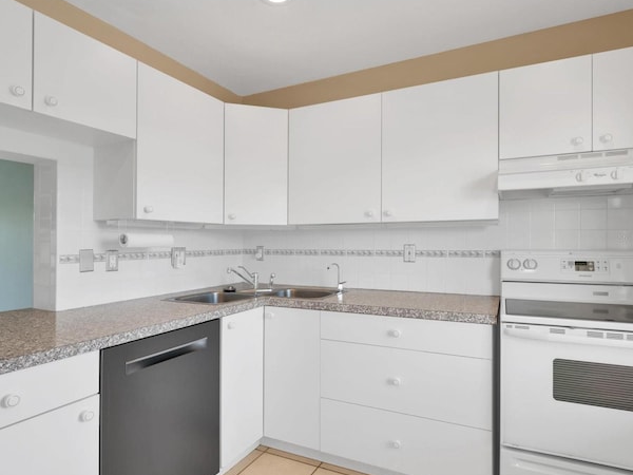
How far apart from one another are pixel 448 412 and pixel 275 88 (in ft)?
7.89

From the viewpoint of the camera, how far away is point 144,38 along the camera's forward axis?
2.16m

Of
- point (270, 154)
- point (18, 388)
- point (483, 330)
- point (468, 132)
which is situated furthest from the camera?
point (270, 154)

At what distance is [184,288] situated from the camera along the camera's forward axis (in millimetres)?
2479

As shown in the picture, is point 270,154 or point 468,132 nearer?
point 468,132

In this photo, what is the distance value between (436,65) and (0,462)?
2.68m

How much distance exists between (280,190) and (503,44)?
157 centimetres

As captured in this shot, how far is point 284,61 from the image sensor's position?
95.8 inches

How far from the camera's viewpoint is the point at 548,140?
1.81 metres

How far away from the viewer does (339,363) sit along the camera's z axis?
1949mm

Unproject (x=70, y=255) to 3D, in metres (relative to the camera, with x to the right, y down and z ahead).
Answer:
(-1.20, 0.09, 1.85)

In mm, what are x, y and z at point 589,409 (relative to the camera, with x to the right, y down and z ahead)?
(1069, 672, 1465)

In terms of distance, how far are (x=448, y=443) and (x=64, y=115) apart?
215 cm

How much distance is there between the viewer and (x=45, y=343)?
121 cm

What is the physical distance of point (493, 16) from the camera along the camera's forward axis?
1942 mm

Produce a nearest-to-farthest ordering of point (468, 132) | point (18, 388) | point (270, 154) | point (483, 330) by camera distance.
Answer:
point (18, 388) < point (483, 330) < point (468, 132) < point (270, 154)

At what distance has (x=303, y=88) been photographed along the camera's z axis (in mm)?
2753

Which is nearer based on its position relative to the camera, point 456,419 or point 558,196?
point 456,419

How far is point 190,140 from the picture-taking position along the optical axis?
2102 millimetres

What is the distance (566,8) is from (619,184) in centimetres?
95

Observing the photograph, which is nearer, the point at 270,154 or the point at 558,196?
the point at 558,196

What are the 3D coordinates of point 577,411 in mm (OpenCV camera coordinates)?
(1035, 688, 1481)

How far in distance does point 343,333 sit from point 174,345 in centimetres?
81
